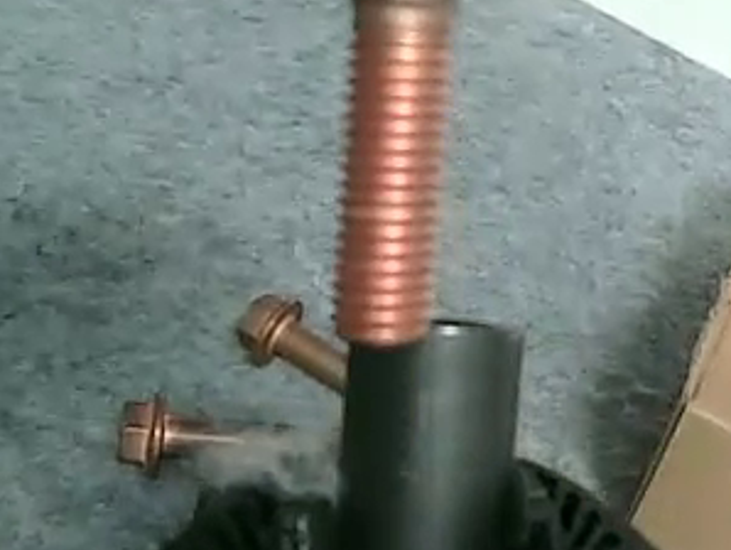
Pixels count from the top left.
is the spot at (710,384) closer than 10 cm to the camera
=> no
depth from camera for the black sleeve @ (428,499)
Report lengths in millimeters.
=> roughly 106 mm
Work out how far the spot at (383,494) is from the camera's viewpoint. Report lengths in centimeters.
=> roughly 10.7 cm
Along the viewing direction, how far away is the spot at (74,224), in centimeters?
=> roughly 33.1 cm
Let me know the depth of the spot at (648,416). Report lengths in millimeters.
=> roughly 307 mm
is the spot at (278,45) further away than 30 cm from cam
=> yes
